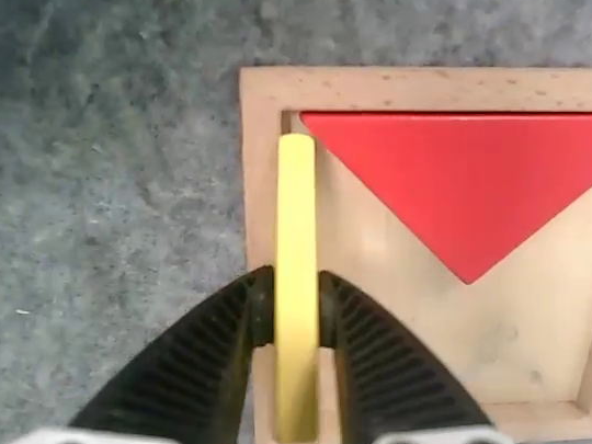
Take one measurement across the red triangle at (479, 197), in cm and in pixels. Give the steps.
Actual size ≈ 4.7 cm
Opposite edges: (479, 276), (480, 113)
Size in pixels = √((480 - 479)² + (276 - 113)²) = 163 px
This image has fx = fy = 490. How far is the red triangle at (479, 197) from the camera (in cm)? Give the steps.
Depth = focal length × actual size / size in pixels = 490 × 4.7 / 163 = 14.1 cm
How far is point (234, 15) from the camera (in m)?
0.120
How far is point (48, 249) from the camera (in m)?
0.135
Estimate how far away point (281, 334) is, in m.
0.111
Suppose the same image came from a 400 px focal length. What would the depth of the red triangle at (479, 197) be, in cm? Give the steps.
Depth = focal length × actual size / size in pixels = 400 × 4.7 / 163 = 11.5 cm
